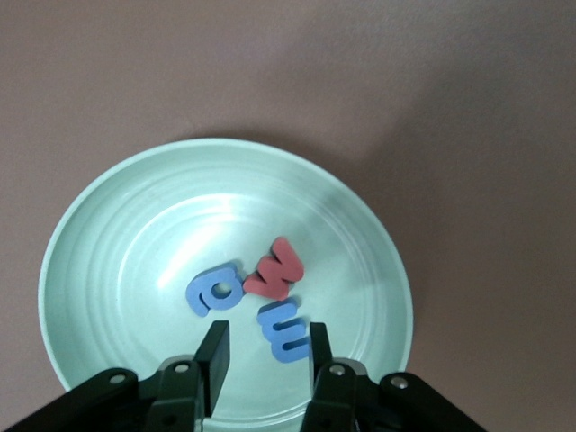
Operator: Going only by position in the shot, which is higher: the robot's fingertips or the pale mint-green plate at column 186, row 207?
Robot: The pale mint-green plate at column 186, row 207
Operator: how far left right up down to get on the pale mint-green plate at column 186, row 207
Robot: 4.8 cm to the left, 6.6 cm up
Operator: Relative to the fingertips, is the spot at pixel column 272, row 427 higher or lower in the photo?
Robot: Lower
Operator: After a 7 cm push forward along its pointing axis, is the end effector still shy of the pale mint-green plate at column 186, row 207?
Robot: No
